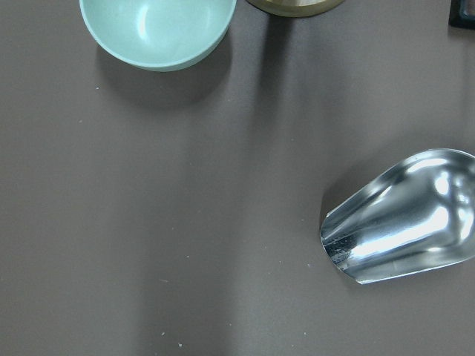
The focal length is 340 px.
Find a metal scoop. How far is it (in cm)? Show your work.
Position in the image: (405, 219)
Edge pixels: (391, 167), (413, 274)
Apparent size = √((413 - 391)² + (274 - 167)²) = 109 px
True size ≈ 9.6 cm
Distance = focal length × true size / apparent size = 340 × 9.6 / 109 = 29.9 cm
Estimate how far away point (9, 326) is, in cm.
33.1
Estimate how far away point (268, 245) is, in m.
0.328
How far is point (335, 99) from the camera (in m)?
0.333
